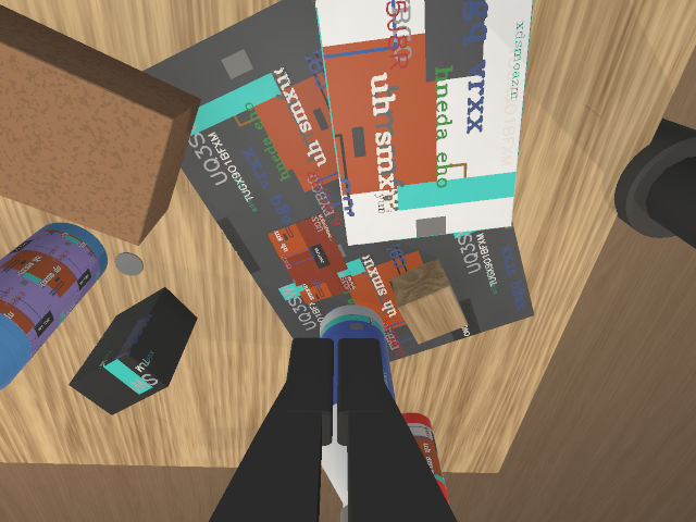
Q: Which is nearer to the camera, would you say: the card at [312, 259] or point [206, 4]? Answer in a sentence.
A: Of the card at [312, 259] and point [206, 4], the lower depth value goes to point [206, 4].
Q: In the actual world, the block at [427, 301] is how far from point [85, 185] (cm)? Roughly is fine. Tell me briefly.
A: From the block at [427, 301] to point [85, 185] it is 27 cm.
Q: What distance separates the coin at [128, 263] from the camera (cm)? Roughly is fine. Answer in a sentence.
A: From the viewpoint of this photo, the coin at [128, 263] is 39 cm away.
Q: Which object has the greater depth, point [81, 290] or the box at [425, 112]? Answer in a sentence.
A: Of point [81, 290] and the box at [425, 112], the camera is farther from point [81, 290].
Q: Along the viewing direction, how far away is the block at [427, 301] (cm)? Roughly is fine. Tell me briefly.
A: The scene depth at the block at [427, 301] is 36 cm.
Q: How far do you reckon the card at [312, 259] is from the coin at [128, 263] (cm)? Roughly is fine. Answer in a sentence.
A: Taking depth into account, the card at [312, 259] and the coin at [128, 263] are 17 cm apart.
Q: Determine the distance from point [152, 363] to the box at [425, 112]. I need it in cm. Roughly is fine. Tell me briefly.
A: Straight-line distance, point [152, 363] to the box at [425, 112]: 29 cm.
